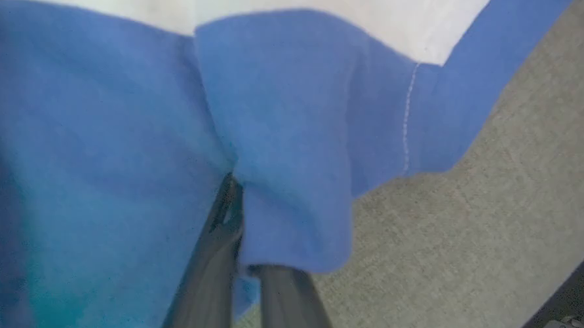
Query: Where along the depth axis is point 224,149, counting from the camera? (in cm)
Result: roughly 8.9 cm
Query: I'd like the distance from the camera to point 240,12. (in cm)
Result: roughly 8.3 cm
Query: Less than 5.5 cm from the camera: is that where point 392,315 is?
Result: no
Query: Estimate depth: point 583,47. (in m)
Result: roughly 0.127 m
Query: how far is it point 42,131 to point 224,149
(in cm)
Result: roughly 4.8 cm
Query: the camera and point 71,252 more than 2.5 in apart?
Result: yes
